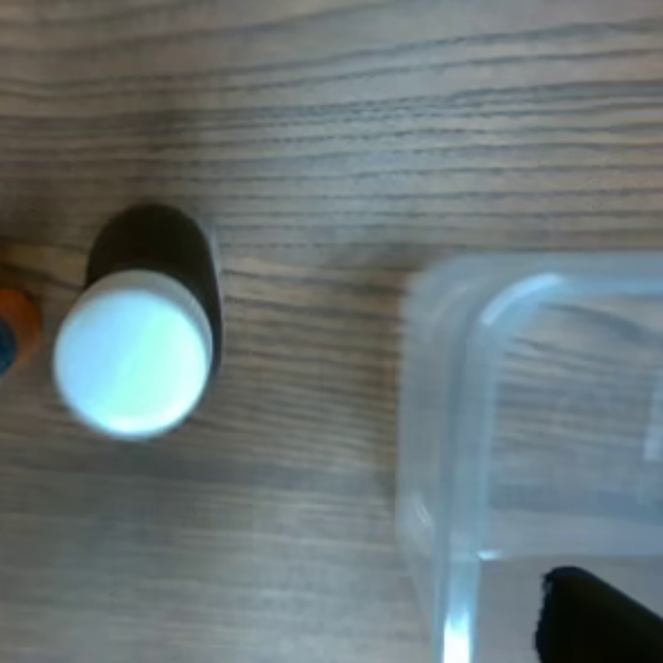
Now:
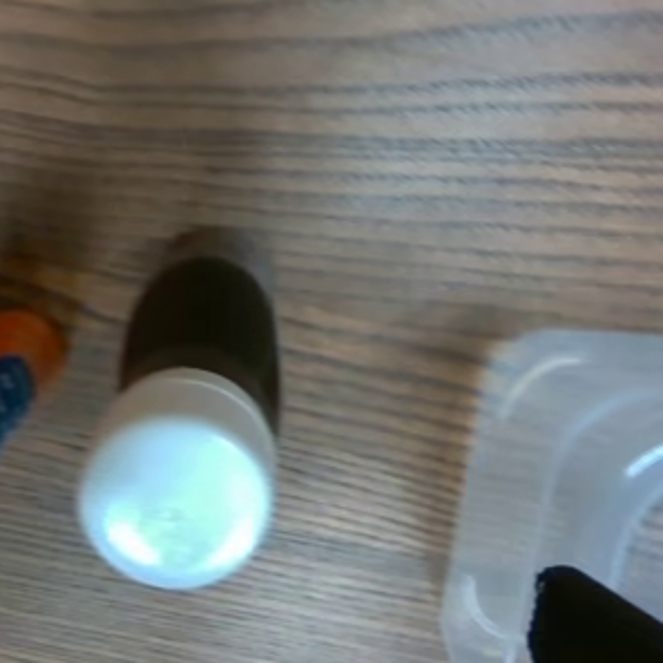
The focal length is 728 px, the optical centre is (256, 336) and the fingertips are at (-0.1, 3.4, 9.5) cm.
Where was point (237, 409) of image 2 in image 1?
[180, 295]
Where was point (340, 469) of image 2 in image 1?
[293, 403]
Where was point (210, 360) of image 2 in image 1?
[157, 265]
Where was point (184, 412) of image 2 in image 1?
[134, 289]
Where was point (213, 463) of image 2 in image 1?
[161, 328]
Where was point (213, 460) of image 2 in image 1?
[161, 326]
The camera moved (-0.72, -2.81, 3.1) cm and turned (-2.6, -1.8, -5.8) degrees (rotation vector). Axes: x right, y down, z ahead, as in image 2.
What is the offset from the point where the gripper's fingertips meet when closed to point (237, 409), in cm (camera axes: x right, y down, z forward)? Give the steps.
In image 1: (180, 295)
Lens distortion: small
Corrected for the turn = (180, 295) rotated by (2.6, 1.8, 5.8) degrees = (209, 256)
Parallax in y = 256 - 409 = -153 px
Pixels from centre = 256 - 336 = -80 px
Depth = (focal length × move down - pixels from centre × move ahead) / parallax = (728 × (-2.81) - (-80) × 3.1) / (-153) = (-2045.68 - (-248)) / (-153) = -1797.68 / (-153) = 11.7 cm
Right of the camera = (x - centre x) × depth / focal length = (237 - 256) × 11.7 / 728 = -0.3 cm
Down from the camera = (y - centre y) × depth / focal length = (409 - 336) × 11.7 / 728 = 1.2 cm
Offset = (right, down, depth) - fingertips = (-0.3, 1.2, 11.7) - (-0.1, 3.4, 9.5) = (-0.2, -2.2, 2.2) cm
Is that point where the fingertips would close? no
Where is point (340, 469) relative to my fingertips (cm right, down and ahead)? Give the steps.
In image 1: (293, 403)
Lens distortion: small
Corrected for the turn = (293, 403) rotated by (2.6, 1.8, 5.8) degrees = (310, 374)
Parallax in y = 374 - 469 = -95 px
Pixels from centre = 374 - 336 = 38 px
Depth = (focal length × move down - pixels from centre × move ahead) / parallax = (728 × (-2.81) - 38 × 3.1) / (-95) = (-2045.68 - 117.8) / (-95) = -2163.48 / (-95) = 22.8 cm
Right of the camera = (x - centre x) × depth / focal length = (340 - 256) × 22.8 / 728 = 2.6 cm
Down from the camera = (y - centre y) × depth / focal length = (469 - 336) × 22.8 / 728 = 4.2 cm
Offset = (right, down, depth) - fingertips = (2.6, 4.2, 22.8) - (-0.1, 3.4, 9.5) = (2.7, 0.8, 13.3) cm
Is that point where the fingertips would close? no
